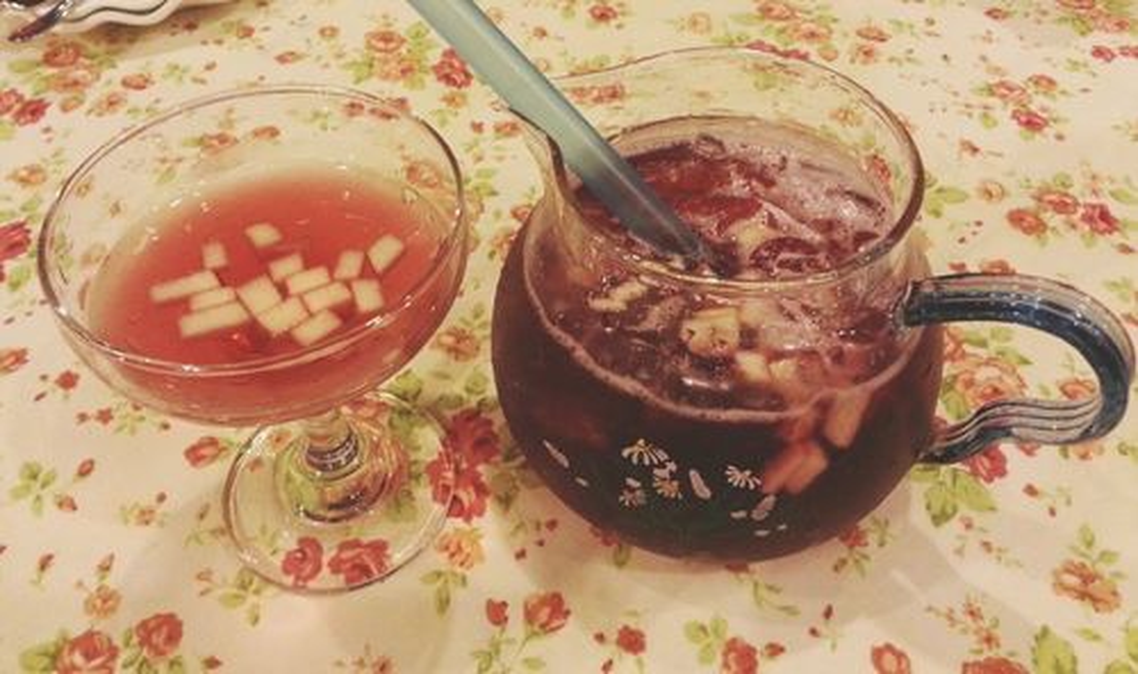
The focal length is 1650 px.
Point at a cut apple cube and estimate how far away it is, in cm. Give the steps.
Pixel: (212, 319)
Edges: (178, 329), (246, 313)
Size in pixels = √((246 − 178)² + (329 − 313)²) = 70 px
Real size ≈ 1.8 cm
Depth = focal length × real size ÷ size in pixels = 1650 × 1.8 ÷ 70 = 42.4 cm
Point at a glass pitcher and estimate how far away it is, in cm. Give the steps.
Pixel: (765, 326)
Edges: (501, 276), (1130, 376)
Size in pixels = √((1130 − 501)² + (376 − 276)²) = 637 px
Real size ≈ 15.3 cm
Depth = focal length × real size ÷ size in pixels = 1650 × 15.3 ÷ 637 = 39.6 cm
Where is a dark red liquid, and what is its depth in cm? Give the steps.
Pixel: (699, 395)
Edges: (495, 354), (932, 404)
Size in pixels = √((932 − 495)² + (404 − 354)²) = 440 px
Real size ≈ 10.5 cm
Depth = focal length × real size ÷ size in pixels = 1650 × 10.5 ÷ 440 = 39.4 cm
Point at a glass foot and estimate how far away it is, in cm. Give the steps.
Pixel: (340, 497)
Edges: (233, 540), (449, 454)
Size in pixels = √((449 − 233)² + (540 − 454)²) = 232 px
Real size ≈ 6.6 cm
Depth = focal length × real size ÷ size in pixels = 1650 × 6.6 ÷ 232 = 46.9 cm
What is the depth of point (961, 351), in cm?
48.7
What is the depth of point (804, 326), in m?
0.387
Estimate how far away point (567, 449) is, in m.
0.405
